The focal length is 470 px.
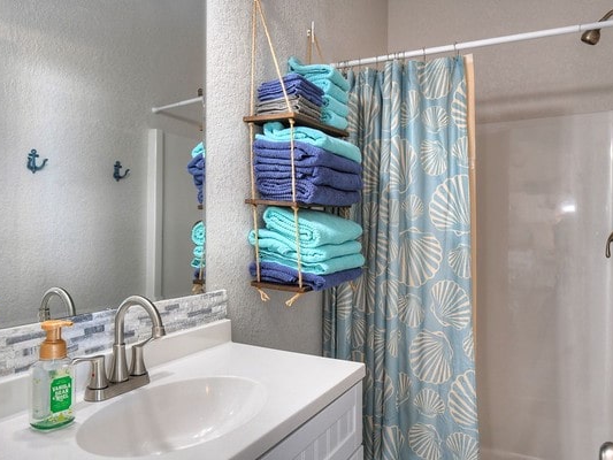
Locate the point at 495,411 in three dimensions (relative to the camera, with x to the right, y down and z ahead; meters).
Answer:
(0.99, 0.95, 2.49)

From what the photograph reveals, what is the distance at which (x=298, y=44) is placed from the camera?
176 cm

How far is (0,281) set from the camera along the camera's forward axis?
32.9 inches

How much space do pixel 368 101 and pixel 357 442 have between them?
4.01 feet

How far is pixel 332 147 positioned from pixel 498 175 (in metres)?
1.46

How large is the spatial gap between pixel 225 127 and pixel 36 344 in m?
0.77

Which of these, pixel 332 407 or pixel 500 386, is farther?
pixel 500 386

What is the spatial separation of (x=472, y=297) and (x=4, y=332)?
140cm

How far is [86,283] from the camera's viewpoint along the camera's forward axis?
39.2 inches

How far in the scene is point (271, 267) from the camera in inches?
55.8

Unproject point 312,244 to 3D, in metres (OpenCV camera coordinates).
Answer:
(0.02, 0.04, 1.33)

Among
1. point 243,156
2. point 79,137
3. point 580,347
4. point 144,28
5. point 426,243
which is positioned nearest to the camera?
point 79,137

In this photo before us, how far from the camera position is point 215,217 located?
1.33 meters

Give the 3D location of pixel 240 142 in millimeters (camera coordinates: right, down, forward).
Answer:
(-201, -270, 1425)

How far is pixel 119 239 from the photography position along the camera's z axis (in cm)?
108

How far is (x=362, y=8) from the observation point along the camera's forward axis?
2376 millimetres

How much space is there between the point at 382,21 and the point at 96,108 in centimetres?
211

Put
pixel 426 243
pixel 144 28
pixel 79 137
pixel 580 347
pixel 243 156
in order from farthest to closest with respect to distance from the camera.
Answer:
pixel 580 347, pixel 426 243, pixel 243 156, pixel 144 28, pixel 79 137

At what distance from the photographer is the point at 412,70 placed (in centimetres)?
172

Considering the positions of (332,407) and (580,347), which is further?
(580,347)

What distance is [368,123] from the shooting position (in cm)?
181

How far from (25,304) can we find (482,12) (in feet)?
8.51

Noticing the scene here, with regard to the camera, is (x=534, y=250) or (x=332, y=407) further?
(x=534, y=250)
